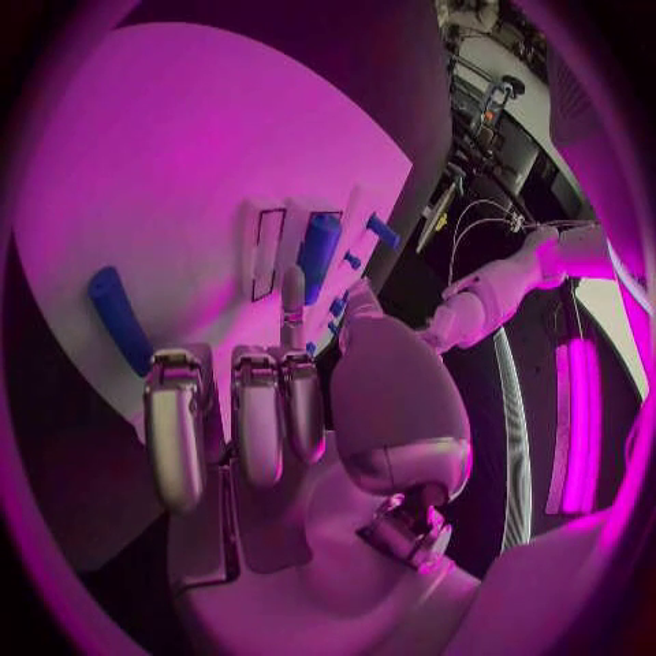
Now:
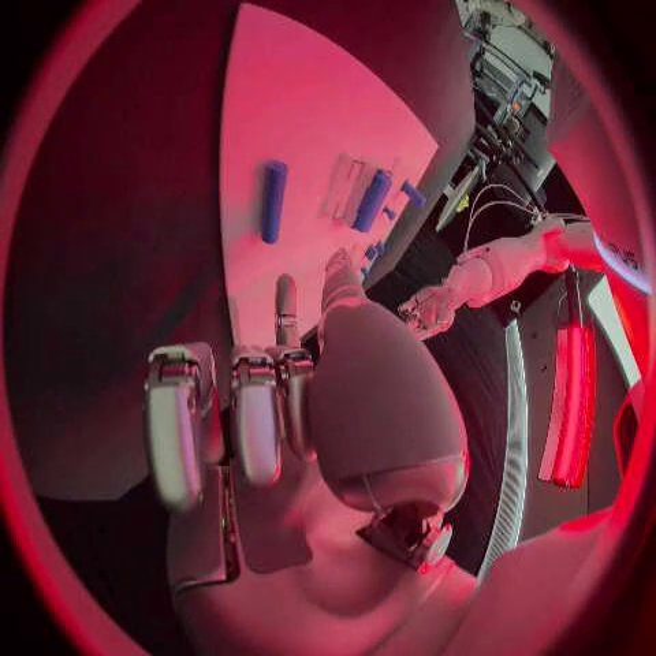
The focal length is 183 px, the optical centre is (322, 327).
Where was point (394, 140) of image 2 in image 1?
[346, 162]
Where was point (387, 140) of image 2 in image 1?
[333, 164]
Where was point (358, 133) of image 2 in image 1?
[272, 162]
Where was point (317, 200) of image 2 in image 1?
[222, 283]
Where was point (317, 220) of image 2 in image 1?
[234, 306]
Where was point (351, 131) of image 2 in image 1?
[256, 163]
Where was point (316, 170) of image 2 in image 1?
[200, 245]
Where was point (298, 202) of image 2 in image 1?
[187, 299]
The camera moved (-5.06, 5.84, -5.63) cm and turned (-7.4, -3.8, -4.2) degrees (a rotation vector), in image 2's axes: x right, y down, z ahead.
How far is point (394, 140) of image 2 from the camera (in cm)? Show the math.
Match in image 1: (346, 162)
Lens distortion: too large to triangulate
Depth by eye ~ 17.0 cm
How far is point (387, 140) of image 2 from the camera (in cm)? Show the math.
Match in image 1: (333, 164)
Lens distortion: too large to triangulate
Depth by eye ~ 16.3 cm
